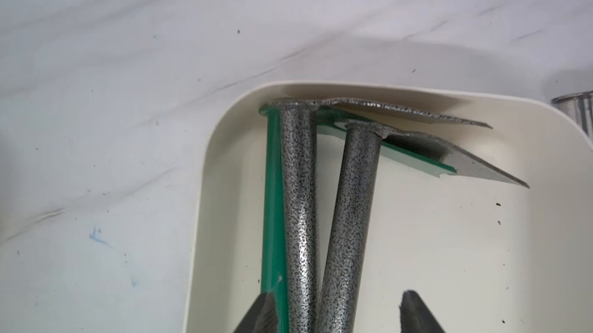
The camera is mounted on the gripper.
To point straight at the speckled grey metal hoe near (296,112), the robot's hand shifts in its camera picture up.
Laterally, the speckled grey metal hoe near (296,112) lies away from the gripper tips by 1.6 cm to the left.
The approach depth from the fingertips to the speckled grey metal hoe near (296,112) is about 10.0 cm.
